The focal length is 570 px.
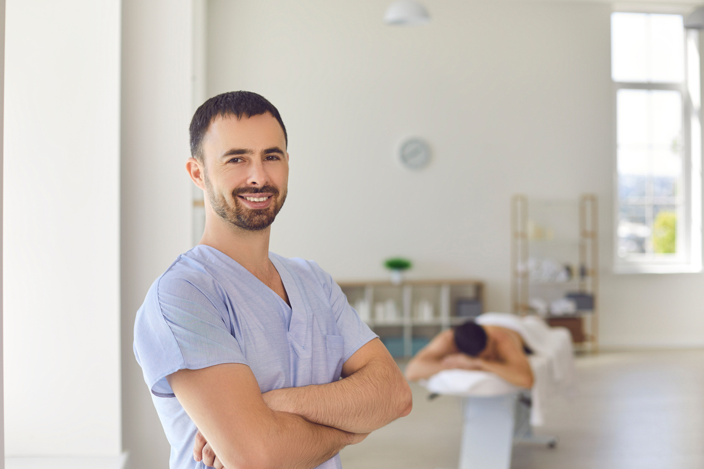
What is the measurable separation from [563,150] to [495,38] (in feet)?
4.29

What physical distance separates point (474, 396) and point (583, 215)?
3.62 m

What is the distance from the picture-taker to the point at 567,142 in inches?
228

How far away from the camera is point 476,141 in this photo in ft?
18.6

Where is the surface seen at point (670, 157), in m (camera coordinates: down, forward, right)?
(-0.81, 6.04, 3.35)

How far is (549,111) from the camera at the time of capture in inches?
227

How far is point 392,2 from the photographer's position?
18.1 feet

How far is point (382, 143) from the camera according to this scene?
18.3 feet

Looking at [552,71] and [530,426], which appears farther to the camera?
[552,71]

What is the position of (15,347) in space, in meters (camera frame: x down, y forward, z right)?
(0.29, 1.46, -0.85)

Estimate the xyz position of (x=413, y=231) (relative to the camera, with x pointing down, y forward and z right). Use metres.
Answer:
(-0.02, 5.61, 0.60)

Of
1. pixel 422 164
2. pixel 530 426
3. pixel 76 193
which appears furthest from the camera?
pixel 422 164

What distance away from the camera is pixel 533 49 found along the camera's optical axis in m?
5.72

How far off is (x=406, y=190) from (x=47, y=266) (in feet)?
14.3

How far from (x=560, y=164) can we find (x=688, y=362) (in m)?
2.19

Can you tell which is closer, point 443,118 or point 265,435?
point 265,435

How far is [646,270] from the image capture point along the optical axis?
591cm

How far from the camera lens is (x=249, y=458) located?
85 centimetres

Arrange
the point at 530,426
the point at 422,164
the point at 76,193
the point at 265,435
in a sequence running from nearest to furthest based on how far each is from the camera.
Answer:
the point at 265,435 → the point at 76,193 → the point at 530,426 → the point at 422,164

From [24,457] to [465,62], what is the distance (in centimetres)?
511

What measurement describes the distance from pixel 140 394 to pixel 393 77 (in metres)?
4.53

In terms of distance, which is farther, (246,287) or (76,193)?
(76,193)

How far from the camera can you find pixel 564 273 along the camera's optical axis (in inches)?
217
